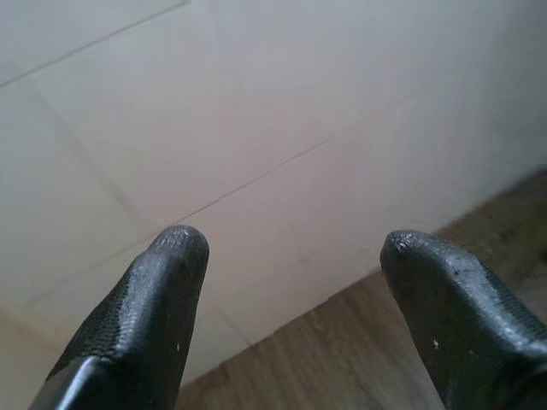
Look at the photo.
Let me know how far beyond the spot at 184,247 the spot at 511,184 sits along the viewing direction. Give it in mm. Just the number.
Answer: 830
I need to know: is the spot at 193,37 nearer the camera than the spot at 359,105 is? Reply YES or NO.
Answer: YES
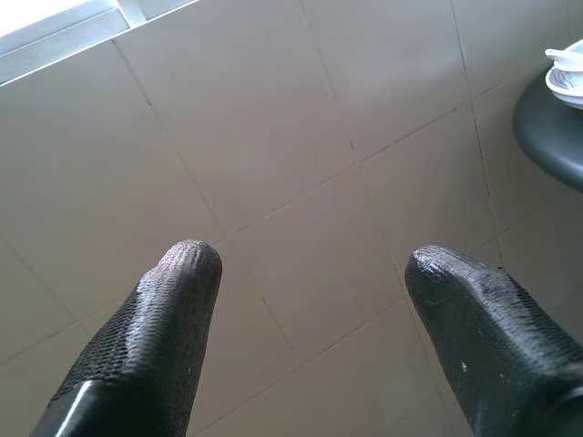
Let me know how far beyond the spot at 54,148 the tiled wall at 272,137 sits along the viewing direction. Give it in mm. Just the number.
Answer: 69
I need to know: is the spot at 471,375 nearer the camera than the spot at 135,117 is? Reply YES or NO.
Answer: YES
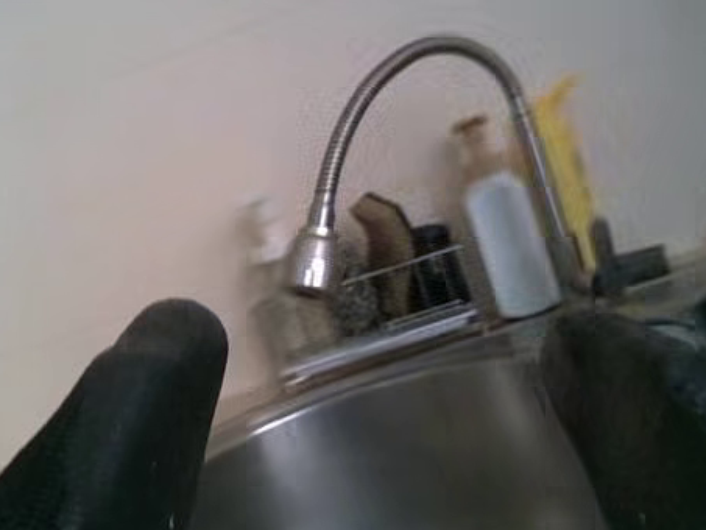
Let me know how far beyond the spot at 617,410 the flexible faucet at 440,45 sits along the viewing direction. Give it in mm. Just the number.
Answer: 394
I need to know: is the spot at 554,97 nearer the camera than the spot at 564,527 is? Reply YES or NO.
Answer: NO
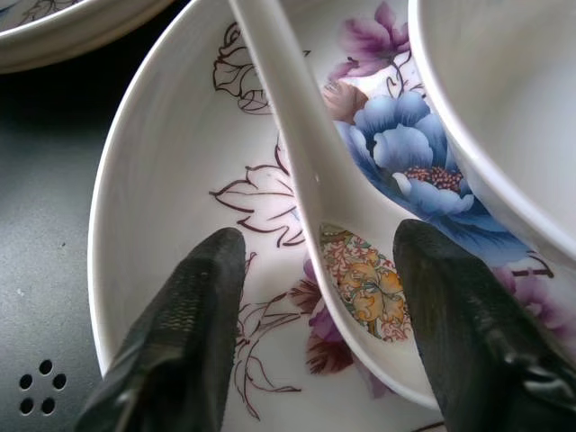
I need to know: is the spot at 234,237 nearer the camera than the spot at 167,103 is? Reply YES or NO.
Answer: YES
